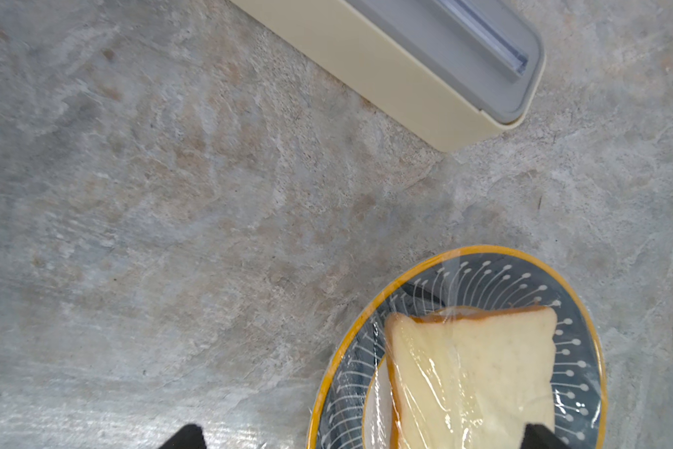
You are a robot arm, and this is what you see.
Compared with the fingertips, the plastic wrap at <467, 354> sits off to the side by 5.4 centimeters to the right.
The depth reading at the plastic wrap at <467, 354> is 18.8 centimeters.
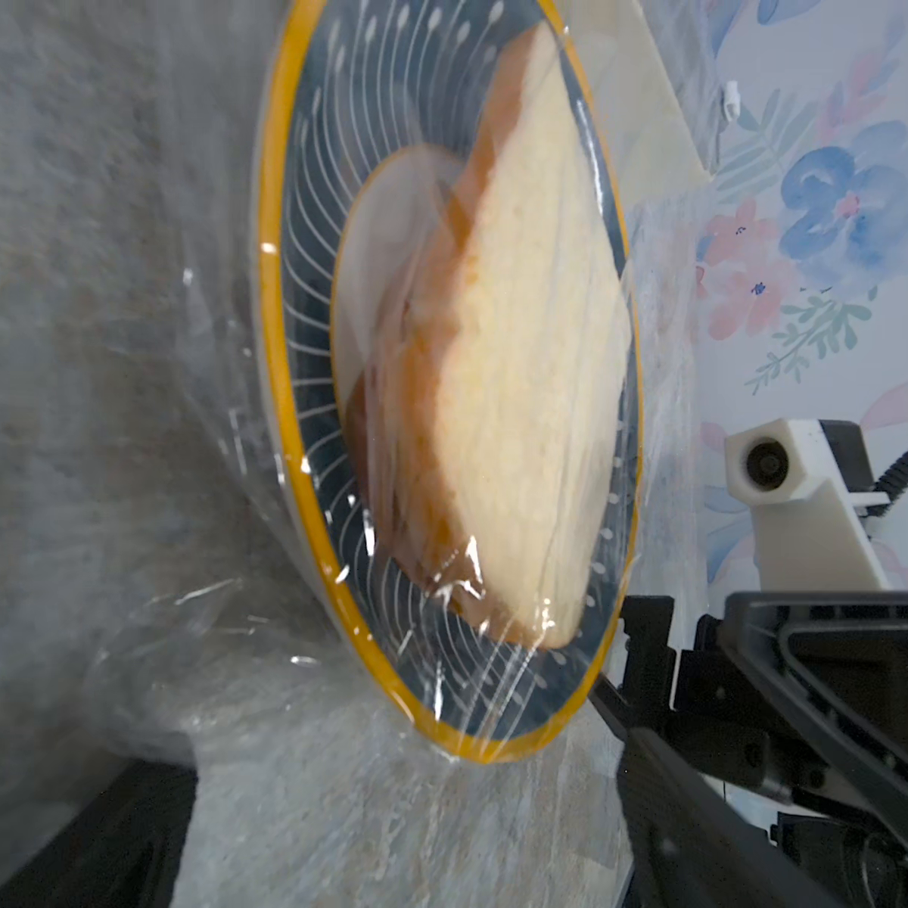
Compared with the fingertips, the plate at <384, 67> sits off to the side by 0.6 centimeters to the left.
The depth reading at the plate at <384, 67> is 11.5 centimeters.
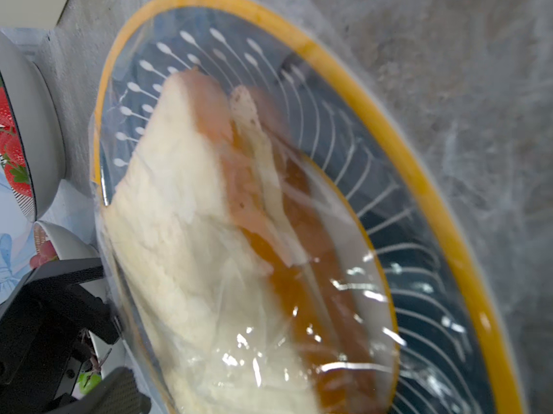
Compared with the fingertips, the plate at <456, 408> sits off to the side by 3.8 centimeters to the right.
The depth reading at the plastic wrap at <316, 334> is 8.9 centimeters.
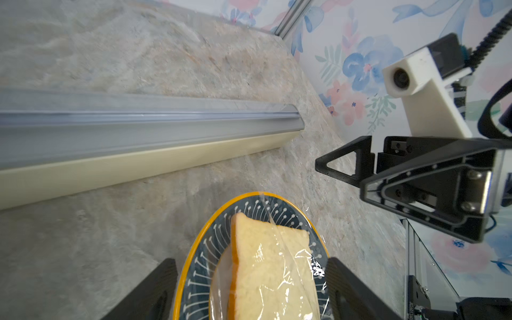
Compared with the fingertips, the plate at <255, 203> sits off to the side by 0.3 centimeters to the right.
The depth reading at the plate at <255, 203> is 20.9 centimeters.
